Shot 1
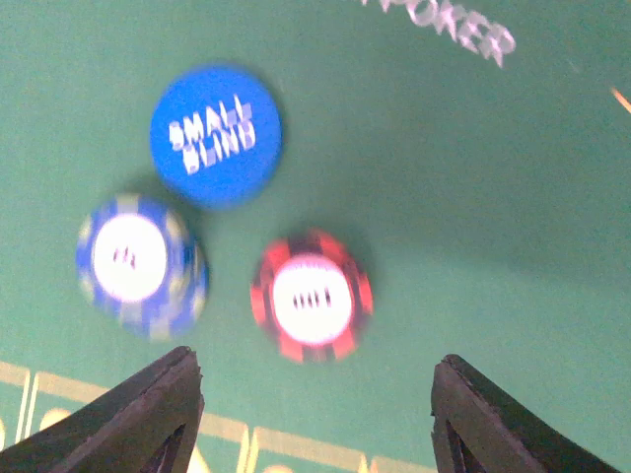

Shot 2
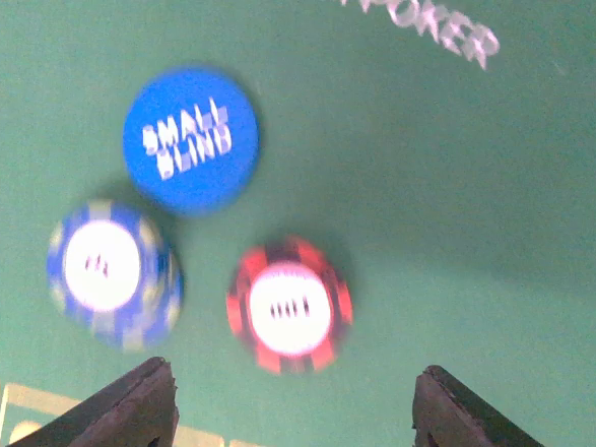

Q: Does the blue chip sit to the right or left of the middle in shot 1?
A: Left
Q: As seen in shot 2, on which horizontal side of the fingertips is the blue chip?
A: Left
